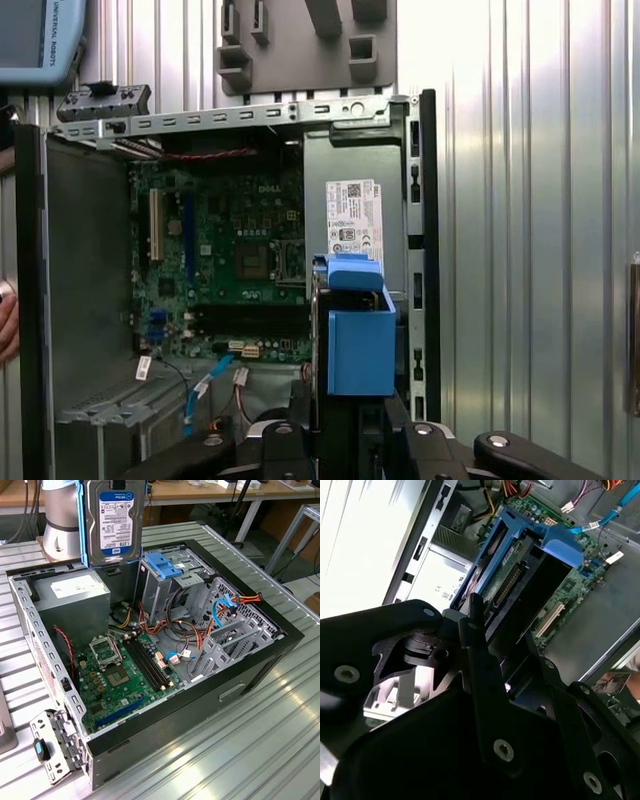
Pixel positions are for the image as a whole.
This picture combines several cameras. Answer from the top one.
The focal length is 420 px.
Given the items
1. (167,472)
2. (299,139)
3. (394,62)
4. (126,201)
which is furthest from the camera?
(126,201)

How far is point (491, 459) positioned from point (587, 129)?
44.9 cm

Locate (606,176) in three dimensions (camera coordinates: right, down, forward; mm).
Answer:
(302, -67, 434)

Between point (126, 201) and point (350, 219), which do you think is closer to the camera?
point (350, 219)

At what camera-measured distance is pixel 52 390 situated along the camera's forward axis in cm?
36.2

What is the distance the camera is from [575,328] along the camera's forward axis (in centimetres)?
43.9

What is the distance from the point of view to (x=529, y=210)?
1.468 feet

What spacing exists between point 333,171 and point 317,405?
22.3 cm

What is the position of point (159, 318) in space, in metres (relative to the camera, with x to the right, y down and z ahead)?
(-0.193, 0.094, 0.495)

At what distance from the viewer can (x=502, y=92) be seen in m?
0.452

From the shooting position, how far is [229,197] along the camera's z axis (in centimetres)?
48.5

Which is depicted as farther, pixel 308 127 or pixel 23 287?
pixel 23 287

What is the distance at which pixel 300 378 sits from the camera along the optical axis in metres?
0.468

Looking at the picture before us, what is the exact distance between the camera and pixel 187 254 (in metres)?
0.493

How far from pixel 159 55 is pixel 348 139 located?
344mm

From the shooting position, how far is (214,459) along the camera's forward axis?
0.099m

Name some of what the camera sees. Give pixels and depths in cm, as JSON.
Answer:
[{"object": "blue carrier", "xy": [359, 341], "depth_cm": 12.3}]

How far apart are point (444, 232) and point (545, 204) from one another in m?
0.110
